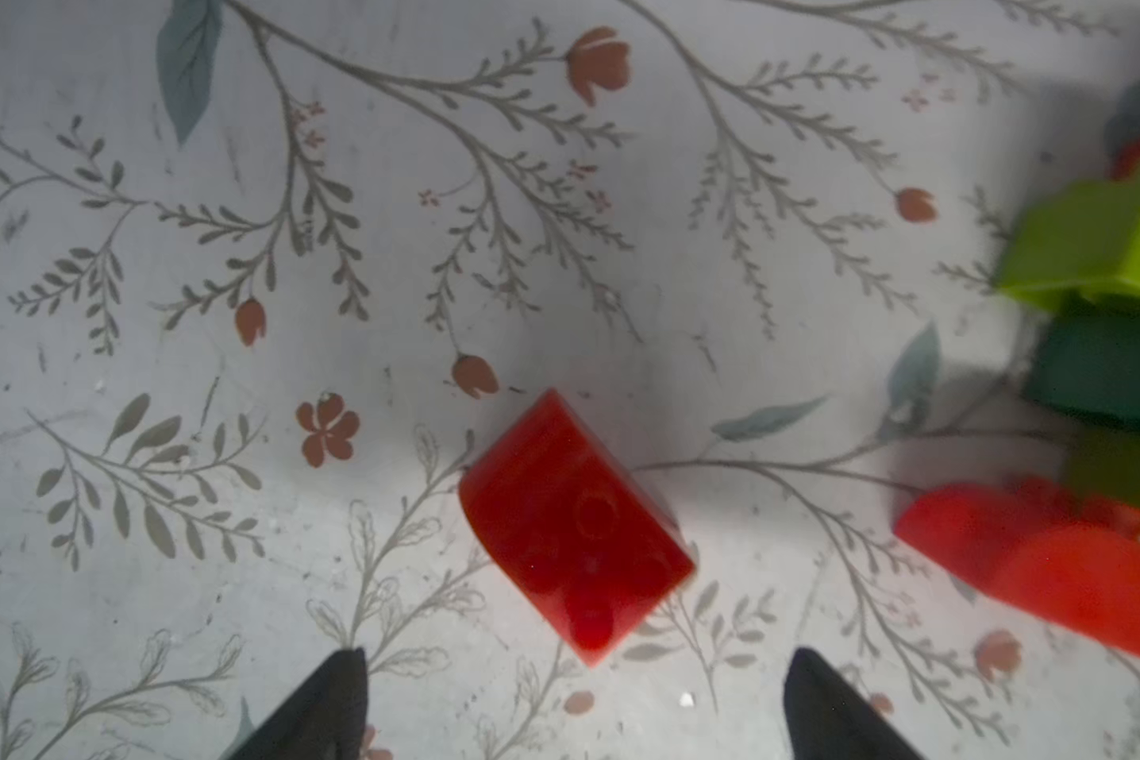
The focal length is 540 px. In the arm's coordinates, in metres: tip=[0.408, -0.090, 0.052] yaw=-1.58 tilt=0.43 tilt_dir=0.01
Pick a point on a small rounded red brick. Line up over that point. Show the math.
Small rounded red brick: pixel (571, 528)
Where the gripper would land: (568, 620)
Gap right in the image ≈ 0.001 m
Gap up in the image ≈ 0.019 m
Image right, in the arm's axes = (cos(yaw), sin(yaw)) = (cos(-1.58), sin(-1.58)) = (-0.009, -1.000)
Image up, in the arm's axes = (-sin(yaw), cos(yaw)) = (1.000, -0.009)
Move = gap right × image right + gap up × image up = 0.001 × (-0.009, -1.000) + 0.019 × (1.000, -0.009) = (0.019, -0.001) m
New position = tip + move = (0.408, -0.090) + (0.019, -0.001) = (0.427, -0.091) m
Distance to move = √(0.019² + (-0.001)²) = 0.019 m
Already lined up (within 0.02 m)? 0.019 < 0.02, so yes
